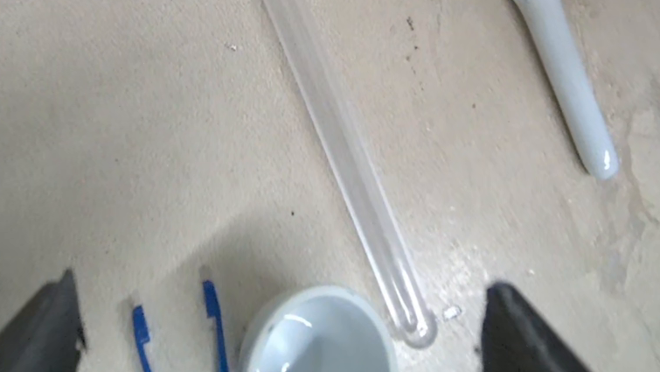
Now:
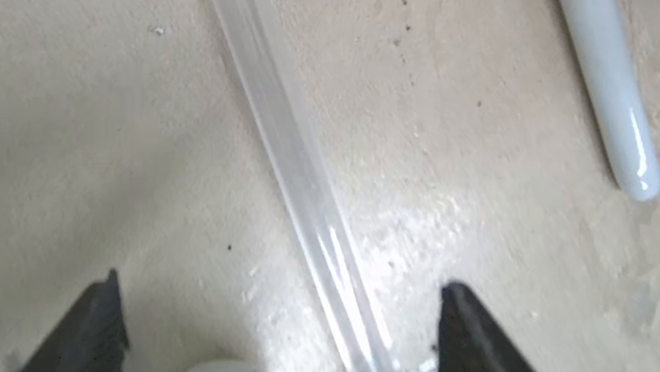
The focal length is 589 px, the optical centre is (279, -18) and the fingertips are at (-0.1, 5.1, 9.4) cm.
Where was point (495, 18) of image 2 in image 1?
[480, 41]
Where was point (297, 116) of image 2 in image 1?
[340, 111]
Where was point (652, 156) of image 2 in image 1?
[610, 147]
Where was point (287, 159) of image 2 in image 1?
[334, 145]
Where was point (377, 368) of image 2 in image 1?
[412, 309]
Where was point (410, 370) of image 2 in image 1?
[438, 313]
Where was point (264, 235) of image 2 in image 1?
[318, 204]
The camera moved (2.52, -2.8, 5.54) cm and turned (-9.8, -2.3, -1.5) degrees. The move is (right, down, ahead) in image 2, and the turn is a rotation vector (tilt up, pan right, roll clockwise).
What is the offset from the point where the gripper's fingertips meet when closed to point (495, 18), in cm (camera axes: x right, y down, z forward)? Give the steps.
In image 1: (480, 41)
Lens distortion: small
Without the rotation = (480, 41) rotated by (9.8, 2.3, 1.5) degrees = (506, -54)
Parallax in y = -54 − 18 = -72 px
Pixels from centre = -54 − (-18) = -36 px
Depth = (focal length × move down − pixels from centre × move ahead) ÷ parallax = (589 × (-2.8) − (-36) × 5.54) ÷ (-72) = (-1649.2 − (-199.44)) ÷ (-72) = -1449.76 ÷ (-72) = 20.1 cm
Right of the camera = (x − centre x) × depth ÷ focal length = (495 − 279) × 20.1 ÷ 589 = 7.4 cm
Down from the camera = (y − centre y) × depth ÷ focal length = (18 − (-18)) × 20.1 ÷ 589 = 1.2 cm
Offset = (right, down, depth) − fingertips = (7.4, 1.2, 20.1) − (-0.1, 5.1, 9.4) = (7.5, -3.9, 10.7) cm
Would closing now pinch that exact spot? no
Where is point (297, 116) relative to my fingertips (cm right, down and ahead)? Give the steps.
In image 1: (340, 111)
Lens distortion: small
Without the rotation = (340, 111) rotated by (9.8, 2.3, 1.5) degrees = (360, 10)
Parallax in y = 10 − 116 = -106 px
Pixels from centre = 10 − (-18) = 28 px
Depth = (focal length × move down − pixels from centre × move ahead) ÷ parallax = (589 × (-2.8) − 28 × 5.54) ÷ (-106) = (-1649.2 − 155.12) ÷ (-106) = -1804.32 ÷ (-106) = 17.0 cm
Right of the camera ≈ 0.5 cm
Down from the camera ≈ 3.6 cm
Offset = (right, down, depth) − fingertips = (0.5, 3.6, 17.0) − (-0.1, 5.1, 9.4) = (0.6, -1.5, 7.6) cm
Would closing now pinch that exact spot? no
